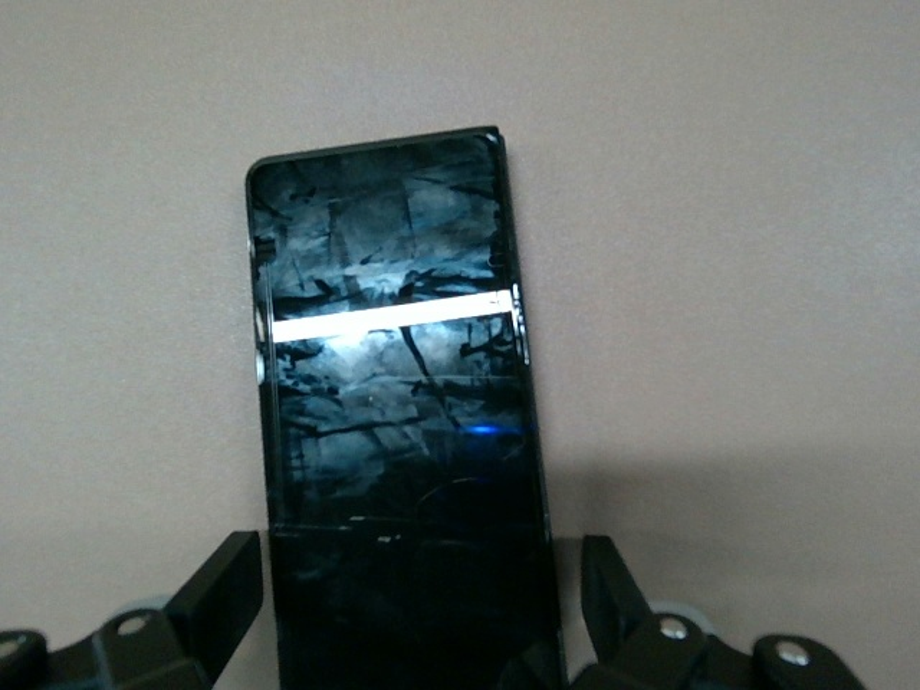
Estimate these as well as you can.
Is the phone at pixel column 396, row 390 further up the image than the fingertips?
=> Yes.
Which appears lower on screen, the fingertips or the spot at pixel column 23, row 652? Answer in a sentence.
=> The spot at pixel column 23, row 652 is lower in the photo.
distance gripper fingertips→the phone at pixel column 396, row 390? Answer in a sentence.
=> From the fingertips, the distance to the phone at pixel column 396, row 390 comes to 5.3 cm.
